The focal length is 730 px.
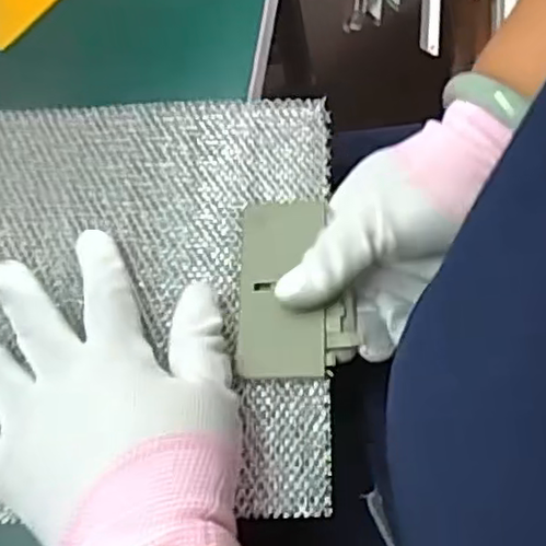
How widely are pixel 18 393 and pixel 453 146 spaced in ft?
0.711

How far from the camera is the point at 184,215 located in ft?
1.209

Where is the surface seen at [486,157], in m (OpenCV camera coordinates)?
(0.093, -0.051, 0.308)

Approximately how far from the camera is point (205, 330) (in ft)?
1.070

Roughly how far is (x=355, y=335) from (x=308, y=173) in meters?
0.089

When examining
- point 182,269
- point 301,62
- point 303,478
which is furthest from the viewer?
point 301,62

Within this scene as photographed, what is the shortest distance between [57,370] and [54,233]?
81 millimetres

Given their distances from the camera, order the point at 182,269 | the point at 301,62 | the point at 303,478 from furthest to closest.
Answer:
the point at 301,62
the point at 182,269
the point at 303,478

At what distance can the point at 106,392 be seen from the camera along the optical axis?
309 millimetres

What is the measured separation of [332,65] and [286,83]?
9.0 centimetres

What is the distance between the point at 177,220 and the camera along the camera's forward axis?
367 millimetres

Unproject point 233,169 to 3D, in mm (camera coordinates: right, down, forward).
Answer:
(-19, -54, 374)

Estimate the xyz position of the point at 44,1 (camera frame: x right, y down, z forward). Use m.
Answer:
(-0.131, -0.158, 0.427)

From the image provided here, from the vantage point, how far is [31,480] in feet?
1.010

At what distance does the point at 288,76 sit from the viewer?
125.0 centimetres

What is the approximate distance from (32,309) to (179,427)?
0.098 m

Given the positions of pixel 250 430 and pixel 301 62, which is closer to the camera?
pixel 250 430

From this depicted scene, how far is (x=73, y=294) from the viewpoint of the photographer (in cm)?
36.4

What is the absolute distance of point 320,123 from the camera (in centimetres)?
37.0

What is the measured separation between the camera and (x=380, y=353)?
12.96 inches

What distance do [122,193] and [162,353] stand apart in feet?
0.287

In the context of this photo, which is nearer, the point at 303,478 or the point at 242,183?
the point at 303,478
